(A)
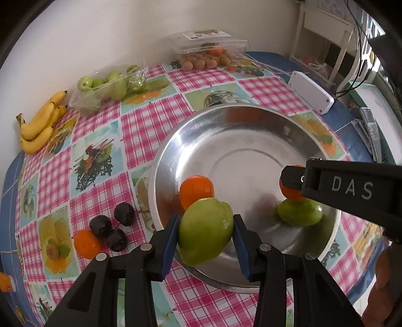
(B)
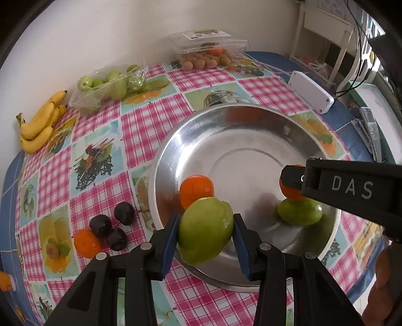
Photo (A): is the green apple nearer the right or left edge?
left
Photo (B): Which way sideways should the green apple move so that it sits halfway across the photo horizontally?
right
